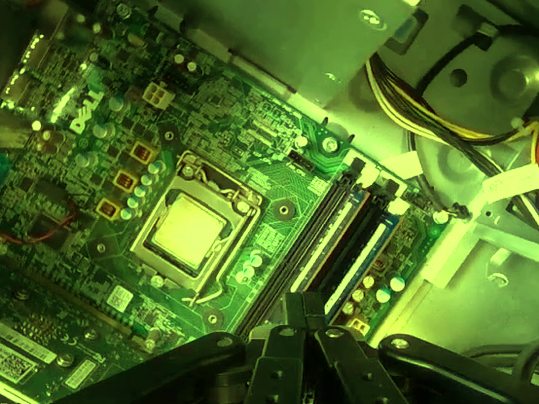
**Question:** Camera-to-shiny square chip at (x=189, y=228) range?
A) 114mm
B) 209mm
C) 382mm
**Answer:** B

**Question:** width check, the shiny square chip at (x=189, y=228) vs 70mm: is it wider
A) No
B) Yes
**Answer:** A

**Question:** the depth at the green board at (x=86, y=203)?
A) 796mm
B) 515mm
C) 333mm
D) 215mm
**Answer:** D

